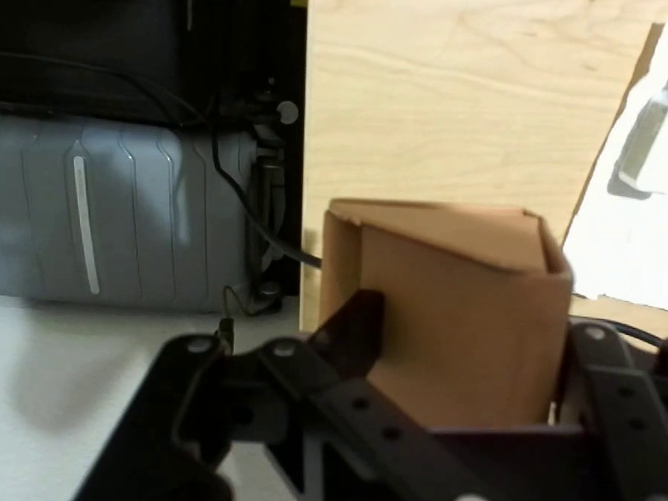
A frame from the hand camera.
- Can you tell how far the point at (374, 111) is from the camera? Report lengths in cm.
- Roughly 31.4 centimeters from the viewpoint.
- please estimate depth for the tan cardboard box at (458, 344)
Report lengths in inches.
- Looks like 5.7 inches.
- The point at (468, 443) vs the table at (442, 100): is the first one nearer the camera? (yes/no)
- yes
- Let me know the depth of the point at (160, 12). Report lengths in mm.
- Close to 754 millimeters.
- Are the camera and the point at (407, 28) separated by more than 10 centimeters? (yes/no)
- yes
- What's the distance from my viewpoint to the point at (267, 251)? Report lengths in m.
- About 1.005 meters.
